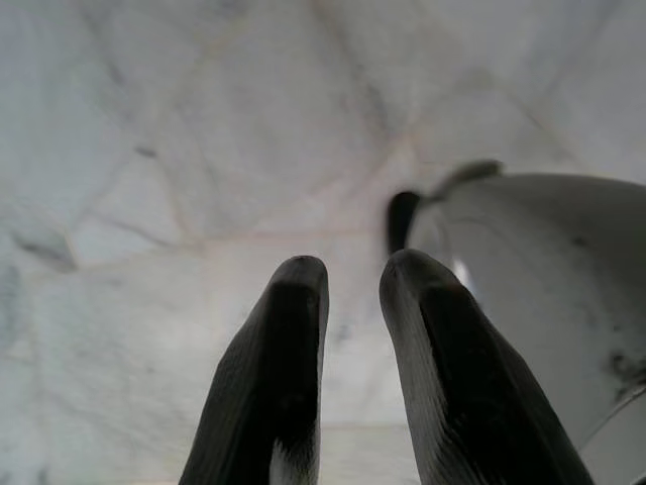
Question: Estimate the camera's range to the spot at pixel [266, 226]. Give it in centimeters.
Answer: 65.4

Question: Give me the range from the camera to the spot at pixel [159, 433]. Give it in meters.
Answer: 0.742

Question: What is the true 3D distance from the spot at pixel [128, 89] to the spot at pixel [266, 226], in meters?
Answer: 0.311

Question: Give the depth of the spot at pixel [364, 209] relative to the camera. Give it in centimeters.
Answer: 63.8

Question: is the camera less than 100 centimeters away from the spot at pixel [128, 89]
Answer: Yes

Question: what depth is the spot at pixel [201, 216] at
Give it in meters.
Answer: 0.660

